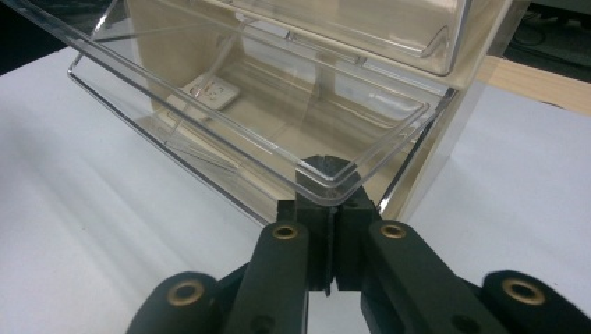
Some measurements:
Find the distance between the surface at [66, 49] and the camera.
It's 43.5 centimetres away.
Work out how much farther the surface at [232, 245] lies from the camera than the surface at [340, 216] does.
Looks like 14.3 centimetres.
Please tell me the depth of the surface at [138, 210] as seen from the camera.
Looks like 24.8 centimetres.
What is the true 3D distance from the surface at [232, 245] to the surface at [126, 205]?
About 10.3 centimetres.
